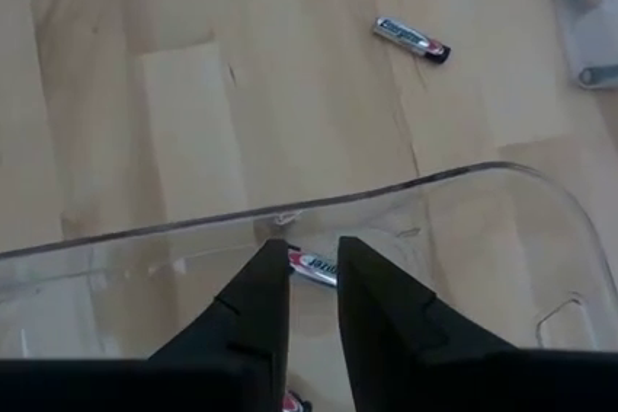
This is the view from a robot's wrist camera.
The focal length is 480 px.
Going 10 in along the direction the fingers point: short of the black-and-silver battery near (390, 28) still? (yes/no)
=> no
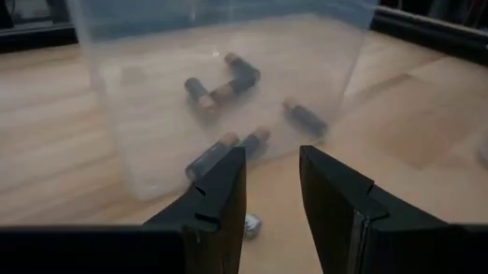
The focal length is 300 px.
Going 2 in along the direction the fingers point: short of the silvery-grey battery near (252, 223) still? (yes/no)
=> no
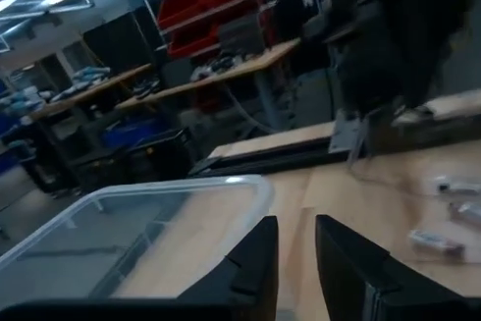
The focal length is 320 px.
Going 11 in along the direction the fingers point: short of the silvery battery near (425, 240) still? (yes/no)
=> no
